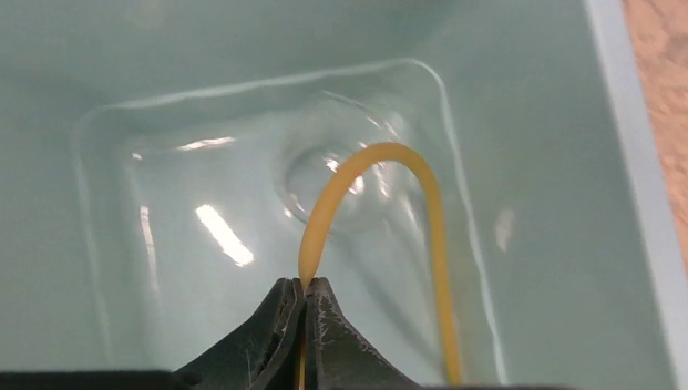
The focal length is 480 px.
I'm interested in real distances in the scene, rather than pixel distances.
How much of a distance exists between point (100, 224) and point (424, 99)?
175mm

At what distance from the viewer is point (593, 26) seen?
140 millimetres

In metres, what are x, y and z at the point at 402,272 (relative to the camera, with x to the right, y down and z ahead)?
(0.033, 0.043, 0.269)

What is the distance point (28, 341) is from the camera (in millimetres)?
156

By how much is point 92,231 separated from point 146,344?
2.70 inches

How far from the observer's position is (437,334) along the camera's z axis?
26.7cm

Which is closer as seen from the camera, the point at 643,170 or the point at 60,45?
the point at 643,170

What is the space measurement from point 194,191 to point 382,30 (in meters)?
0.13

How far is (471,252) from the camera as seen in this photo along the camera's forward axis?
0.24 metres

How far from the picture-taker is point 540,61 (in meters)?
0.16

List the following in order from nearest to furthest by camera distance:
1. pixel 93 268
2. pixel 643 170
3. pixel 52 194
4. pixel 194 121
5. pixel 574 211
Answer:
pixel 643 170
pixel 574 211
pixel 52 194
pixel 93 268
pixel 194 121

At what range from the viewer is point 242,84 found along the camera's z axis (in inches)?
9.02

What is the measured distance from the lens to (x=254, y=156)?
0.866 feet

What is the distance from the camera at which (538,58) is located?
16.4 cm

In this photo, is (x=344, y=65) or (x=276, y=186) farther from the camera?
(x=276, y=186)

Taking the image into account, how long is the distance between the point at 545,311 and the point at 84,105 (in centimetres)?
21.3

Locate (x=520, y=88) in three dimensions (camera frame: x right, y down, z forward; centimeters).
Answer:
(6.5, -3.9, 17.8)

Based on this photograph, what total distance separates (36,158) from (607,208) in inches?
8.02

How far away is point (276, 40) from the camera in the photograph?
195 millimetres

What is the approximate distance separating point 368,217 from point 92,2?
17.0cm

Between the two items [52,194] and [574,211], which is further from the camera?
[52,194]

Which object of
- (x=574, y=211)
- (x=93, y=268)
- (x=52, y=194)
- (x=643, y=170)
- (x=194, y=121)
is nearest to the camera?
(x=643, y=170)

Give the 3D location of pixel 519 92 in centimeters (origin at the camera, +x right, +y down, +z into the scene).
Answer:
(6.5, -3.8, 17.9)
